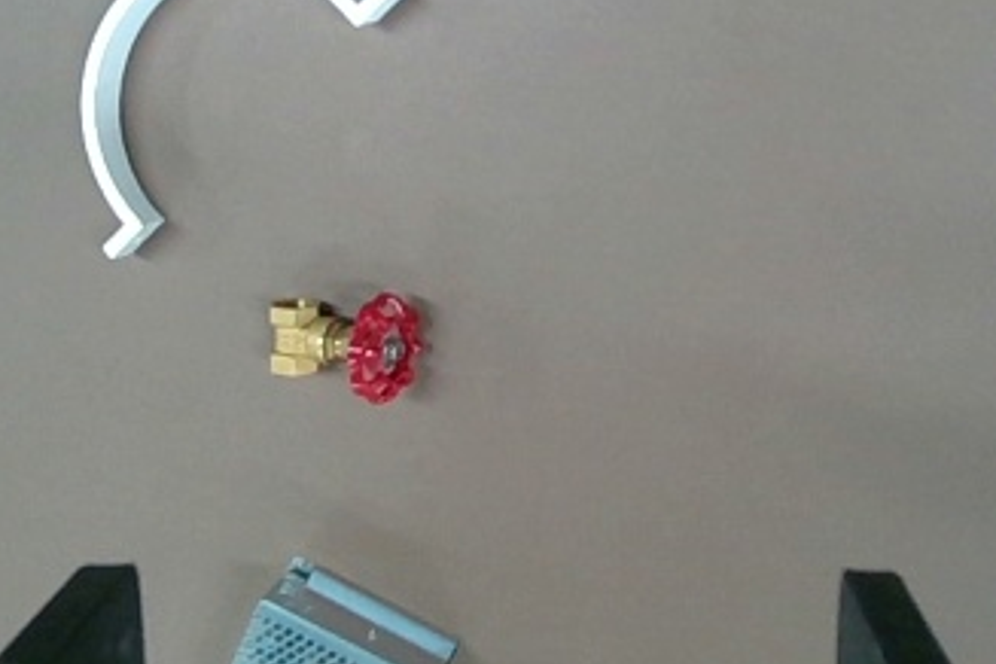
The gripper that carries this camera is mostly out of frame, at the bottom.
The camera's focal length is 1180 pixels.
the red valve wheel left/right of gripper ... left
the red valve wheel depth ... 55.1 centimetres
